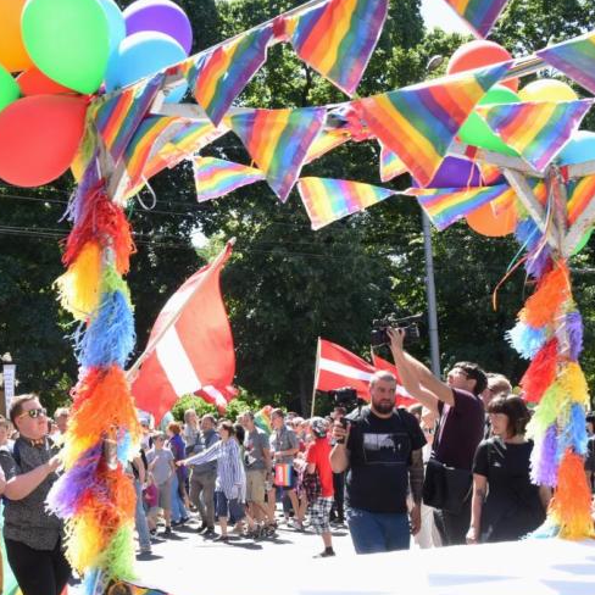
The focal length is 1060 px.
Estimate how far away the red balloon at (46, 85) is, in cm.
671.5
